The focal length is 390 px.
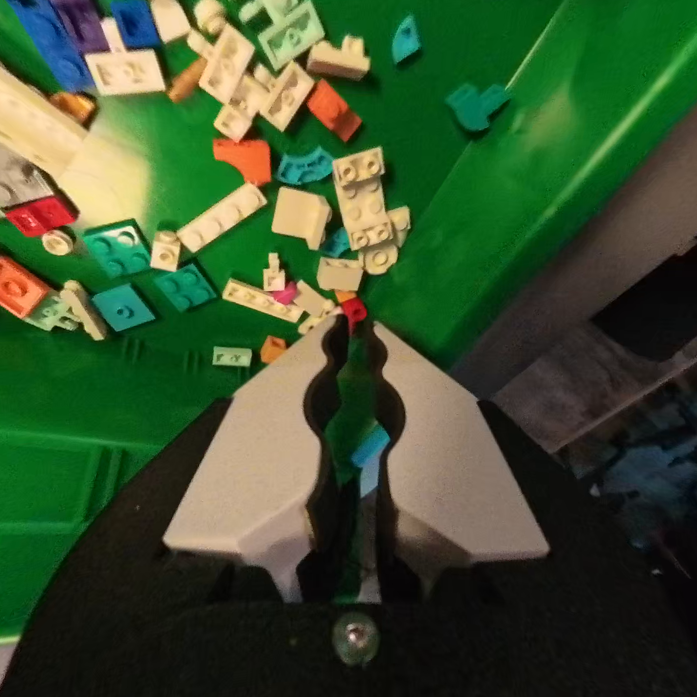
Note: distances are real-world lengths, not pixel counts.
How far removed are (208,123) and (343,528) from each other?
14.2 cm

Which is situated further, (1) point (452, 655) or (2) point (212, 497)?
(2) point (212, 497)

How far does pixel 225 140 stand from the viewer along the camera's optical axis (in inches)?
4.81

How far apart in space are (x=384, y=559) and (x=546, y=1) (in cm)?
17.7

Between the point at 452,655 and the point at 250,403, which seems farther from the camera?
the point at 250,403

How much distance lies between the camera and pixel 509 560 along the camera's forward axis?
0.061 meters

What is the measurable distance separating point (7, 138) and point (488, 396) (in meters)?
0.246

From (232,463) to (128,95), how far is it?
0.105 metres

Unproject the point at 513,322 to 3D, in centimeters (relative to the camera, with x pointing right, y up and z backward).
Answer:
(8.9, 1.3, -21.1)

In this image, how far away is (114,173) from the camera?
0.123m

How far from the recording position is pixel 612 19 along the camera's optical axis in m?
0.108

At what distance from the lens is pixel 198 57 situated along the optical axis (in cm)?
11.0

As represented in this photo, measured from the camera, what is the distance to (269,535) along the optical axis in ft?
0.212

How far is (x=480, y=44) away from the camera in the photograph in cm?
12.4

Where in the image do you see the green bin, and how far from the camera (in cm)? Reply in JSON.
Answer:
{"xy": [491, 211], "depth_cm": 12.9}

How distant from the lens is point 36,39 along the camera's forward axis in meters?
0.097

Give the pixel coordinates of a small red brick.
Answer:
(354, 312)

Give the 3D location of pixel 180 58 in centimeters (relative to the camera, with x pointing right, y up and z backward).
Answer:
(-4.5, 7.7, -11.0)

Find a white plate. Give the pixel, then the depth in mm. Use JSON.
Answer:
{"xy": [220, 217], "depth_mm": 136}

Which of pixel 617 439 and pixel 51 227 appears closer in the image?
pixel 51 227

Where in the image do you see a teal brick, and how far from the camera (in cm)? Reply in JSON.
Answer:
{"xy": [116, 247], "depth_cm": 13.4}
